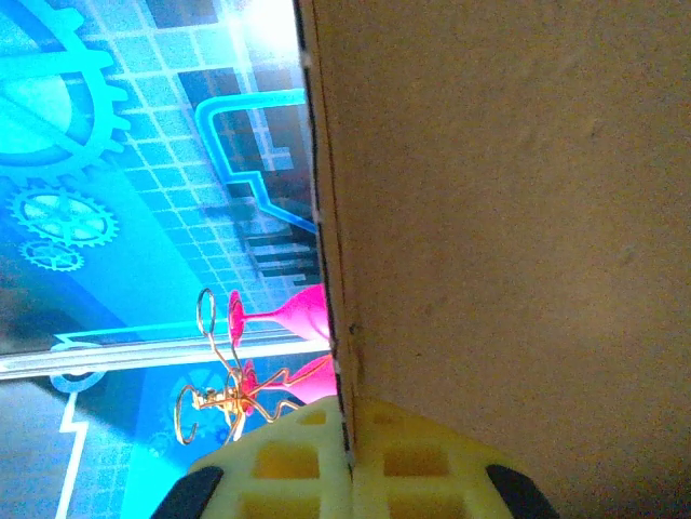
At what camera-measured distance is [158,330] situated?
836 mm

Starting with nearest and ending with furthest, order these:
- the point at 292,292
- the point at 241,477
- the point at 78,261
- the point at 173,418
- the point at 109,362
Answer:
the point at 241,477
the point at 78,261
the point at 292,292
the point at 173,418
the point at 109,362

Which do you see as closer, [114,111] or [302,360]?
[114,111]

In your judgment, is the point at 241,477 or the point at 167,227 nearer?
the point at 241,477

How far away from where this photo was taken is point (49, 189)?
501 mm

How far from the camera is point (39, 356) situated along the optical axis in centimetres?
87.0

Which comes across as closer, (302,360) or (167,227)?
(167,227)

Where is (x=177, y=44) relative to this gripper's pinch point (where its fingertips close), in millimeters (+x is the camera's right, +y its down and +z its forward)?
(-149, -225, 272)

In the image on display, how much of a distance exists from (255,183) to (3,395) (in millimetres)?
787

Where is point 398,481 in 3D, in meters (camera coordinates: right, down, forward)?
(0.007, 0.031, 0.060)

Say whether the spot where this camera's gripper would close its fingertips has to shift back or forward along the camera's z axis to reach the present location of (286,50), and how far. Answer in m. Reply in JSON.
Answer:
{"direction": "forward", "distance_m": 0.282}

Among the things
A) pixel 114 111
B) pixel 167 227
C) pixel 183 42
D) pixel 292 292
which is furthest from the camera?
pixel 292 292

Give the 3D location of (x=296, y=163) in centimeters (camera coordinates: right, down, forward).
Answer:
(-5.9, -11.6, 49.2)

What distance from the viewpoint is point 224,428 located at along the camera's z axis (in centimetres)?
79.9

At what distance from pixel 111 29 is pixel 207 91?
8.9cm

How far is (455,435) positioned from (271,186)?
0.480 m

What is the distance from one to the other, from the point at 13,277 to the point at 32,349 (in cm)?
31.1

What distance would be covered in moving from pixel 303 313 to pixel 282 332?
334mm

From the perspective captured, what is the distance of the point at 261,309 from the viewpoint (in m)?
0.794

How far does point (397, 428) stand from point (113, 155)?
1.623ft

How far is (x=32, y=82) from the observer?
1.264 feet

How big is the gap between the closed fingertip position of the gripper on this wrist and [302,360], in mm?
778

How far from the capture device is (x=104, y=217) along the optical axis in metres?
0.551

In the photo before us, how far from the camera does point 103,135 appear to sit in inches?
17.35

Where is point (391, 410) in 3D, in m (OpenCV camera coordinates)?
(0.009, 0.029, 0.082)

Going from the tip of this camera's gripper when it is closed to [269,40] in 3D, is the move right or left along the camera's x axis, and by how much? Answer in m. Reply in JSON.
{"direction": "left", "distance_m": 0.069}

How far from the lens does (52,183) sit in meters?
0.492
